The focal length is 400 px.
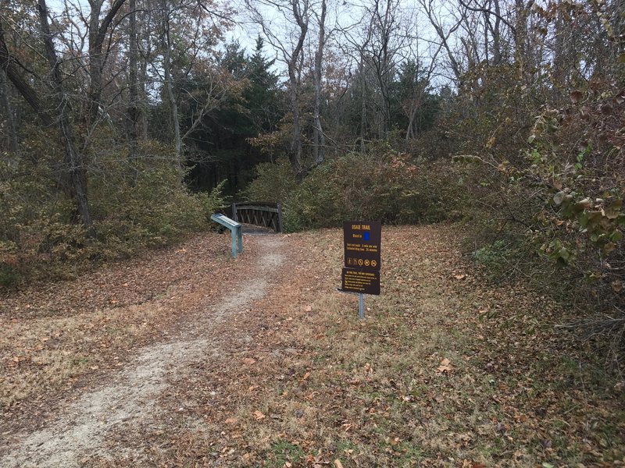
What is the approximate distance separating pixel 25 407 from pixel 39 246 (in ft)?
18.7

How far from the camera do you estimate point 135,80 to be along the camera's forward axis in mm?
14641

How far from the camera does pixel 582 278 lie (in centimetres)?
374

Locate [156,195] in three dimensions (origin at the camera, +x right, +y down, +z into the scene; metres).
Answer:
(-4.77, -1.18, 12.30)

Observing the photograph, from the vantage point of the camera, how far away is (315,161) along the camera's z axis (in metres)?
20.8

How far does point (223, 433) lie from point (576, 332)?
137 inches

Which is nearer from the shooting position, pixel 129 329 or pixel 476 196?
pixel 129 329

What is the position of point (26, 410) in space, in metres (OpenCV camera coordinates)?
(-2.96, 1.84, 4.17)

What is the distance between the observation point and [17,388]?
14.9 ft

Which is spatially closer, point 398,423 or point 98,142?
point 398,423

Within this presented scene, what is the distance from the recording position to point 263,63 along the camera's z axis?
29.5m

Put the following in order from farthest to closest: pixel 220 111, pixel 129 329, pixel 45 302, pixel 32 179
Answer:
pixel 220 111, pixel 32 179, pixel 45 302, pixel 129 329

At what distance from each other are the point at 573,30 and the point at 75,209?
10990 millimetres

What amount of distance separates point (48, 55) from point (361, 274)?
908cm

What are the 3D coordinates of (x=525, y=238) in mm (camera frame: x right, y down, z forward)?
(3269, 66, 6172)

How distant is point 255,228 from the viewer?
59.7ft

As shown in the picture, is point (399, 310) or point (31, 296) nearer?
point (399, 310)

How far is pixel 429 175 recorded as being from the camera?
13.5 meters

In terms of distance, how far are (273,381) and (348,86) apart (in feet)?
85.8

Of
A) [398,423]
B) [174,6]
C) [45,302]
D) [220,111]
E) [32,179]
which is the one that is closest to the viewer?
[398,423]

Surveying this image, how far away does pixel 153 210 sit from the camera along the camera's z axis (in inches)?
449

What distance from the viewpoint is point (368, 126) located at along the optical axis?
29375 mm

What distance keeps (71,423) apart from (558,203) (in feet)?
14.8
